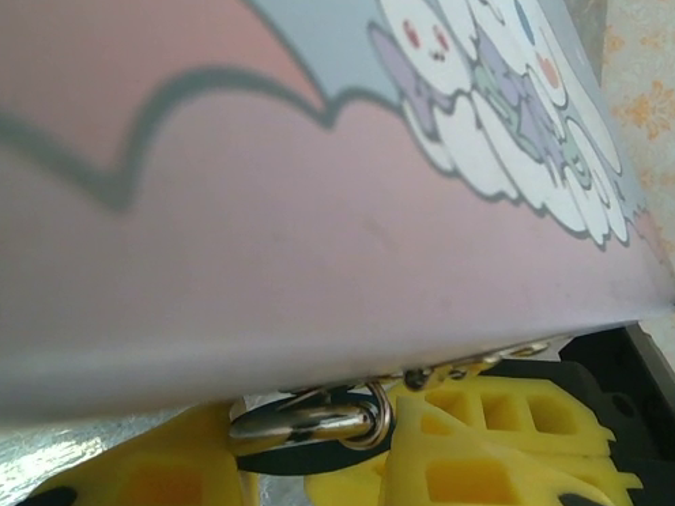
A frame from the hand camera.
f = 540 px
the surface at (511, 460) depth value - 2.9 inches.
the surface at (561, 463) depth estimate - 4.6 inches.
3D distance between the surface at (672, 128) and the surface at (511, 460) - 23.9 inches.
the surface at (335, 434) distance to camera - 3.1 inches.
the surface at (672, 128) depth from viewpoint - 22.2 inches.
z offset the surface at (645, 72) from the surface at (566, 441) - 17.7 inches.
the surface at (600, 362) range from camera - 6.1 inches.
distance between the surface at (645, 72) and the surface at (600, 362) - 21.0 inches.
